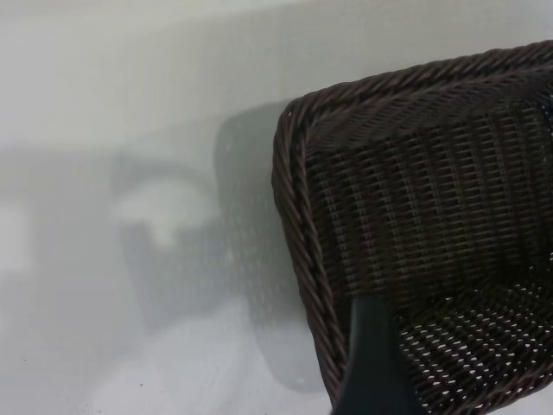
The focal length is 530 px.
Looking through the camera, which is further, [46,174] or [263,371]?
[263,371]

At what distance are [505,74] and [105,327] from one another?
291 millimetres

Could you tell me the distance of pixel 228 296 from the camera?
0.361 metres

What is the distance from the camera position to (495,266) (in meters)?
0.414

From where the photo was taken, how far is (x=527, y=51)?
328 millimetres

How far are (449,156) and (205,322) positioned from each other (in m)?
0.219

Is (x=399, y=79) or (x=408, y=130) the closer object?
(x=399, y=79)

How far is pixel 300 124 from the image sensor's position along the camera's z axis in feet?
0.901

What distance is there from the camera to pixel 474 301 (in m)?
0.391

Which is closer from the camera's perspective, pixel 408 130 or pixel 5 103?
pixel 5 103

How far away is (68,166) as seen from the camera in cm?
32.9

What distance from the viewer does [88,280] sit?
13.01 inches

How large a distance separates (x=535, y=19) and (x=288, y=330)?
0.341 metres

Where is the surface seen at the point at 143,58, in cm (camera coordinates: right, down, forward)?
(-9.0, -10.1, 34.7)

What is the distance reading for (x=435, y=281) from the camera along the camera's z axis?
39.6 centimetres

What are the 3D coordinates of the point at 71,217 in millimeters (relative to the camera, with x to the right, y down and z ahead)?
(-130, 2, 328)

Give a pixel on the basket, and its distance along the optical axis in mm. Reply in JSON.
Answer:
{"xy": [414, 198], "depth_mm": 393}

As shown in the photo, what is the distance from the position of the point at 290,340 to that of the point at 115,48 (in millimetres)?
228
